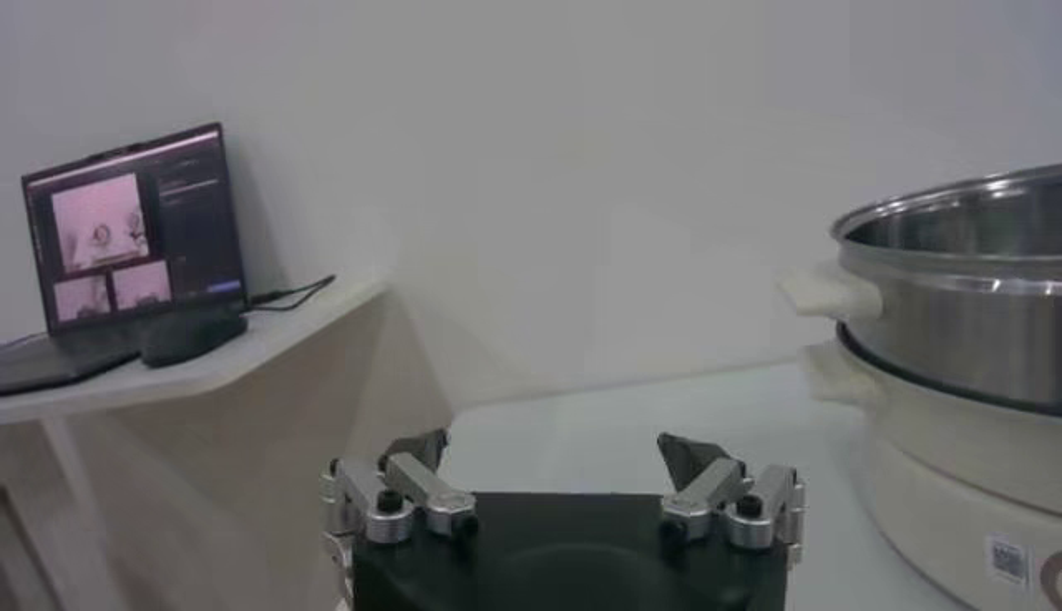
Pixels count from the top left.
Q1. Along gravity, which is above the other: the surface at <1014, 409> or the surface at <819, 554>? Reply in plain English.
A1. It's the surface at <1014, 409>.

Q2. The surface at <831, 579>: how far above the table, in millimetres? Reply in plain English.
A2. Its height is 0 millimeters.

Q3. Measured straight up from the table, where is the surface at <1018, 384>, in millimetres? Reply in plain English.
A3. Its height is 165 millimeters.

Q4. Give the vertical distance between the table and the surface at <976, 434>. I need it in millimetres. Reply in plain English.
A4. Its height is 132 millimeters.

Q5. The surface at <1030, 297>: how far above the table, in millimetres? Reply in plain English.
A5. It's 207 millimeters up.

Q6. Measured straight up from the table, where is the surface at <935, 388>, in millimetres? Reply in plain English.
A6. It's 154 millimeters up.

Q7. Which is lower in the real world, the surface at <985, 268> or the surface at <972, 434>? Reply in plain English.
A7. The surface at <972, 434> is lower.

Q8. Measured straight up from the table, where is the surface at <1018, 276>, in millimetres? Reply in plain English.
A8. It's 217 millimeters up.

